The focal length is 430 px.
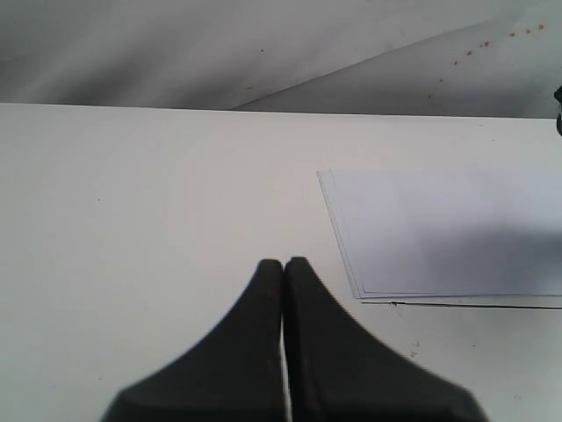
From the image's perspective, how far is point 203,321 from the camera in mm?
345

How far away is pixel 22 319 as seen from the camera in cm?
33.7

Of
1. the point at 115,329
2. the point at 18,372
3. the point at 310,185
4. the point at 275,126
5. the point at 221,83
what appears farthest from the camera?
the point at 221,83

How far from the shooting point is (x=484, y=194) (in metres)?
0.518

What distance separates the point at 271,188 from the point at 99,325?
239 millimetres

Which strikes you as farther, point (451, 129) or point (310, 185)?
point (451, 129)

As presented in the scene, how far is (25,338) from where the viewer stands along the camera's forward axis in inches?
12.71

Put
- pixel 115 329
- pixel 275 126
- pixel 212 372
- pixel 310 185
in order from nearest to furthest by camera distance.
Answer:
pixel 212 372 → pixel 115 329 → pixel 310 185 → pixel 275 126

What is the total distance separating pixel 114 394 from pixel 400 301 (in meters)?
0.233

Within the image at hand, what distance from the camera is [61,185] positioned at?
1.597 ft

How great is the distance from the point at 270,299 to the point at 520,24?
0.790 metres

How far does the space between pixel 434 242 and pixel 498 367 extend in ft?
0.458

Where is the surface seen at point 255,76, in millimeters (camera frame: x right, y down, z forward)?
(-40, -198, 748)

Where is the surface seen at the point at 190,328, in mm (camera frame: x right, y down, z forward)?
(-69, 107, 339)

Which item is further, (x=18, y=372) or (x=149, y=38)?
(x=149, y=38)

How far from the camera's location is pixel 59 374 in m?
0.302

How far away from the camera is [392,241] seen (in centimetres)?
43.9

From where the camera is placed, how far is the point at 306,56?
73.0cm

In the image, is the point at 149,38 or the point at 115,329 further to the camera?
the point at 149,38

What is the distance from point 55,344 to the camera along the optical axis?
0.321m

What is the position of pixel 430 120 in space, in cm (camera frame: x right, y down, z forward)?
(24.3, -11.5, 69.7)

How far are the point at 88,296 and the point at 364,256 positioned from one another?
0.814 feet

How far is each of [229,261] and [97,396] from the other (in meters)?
0.151
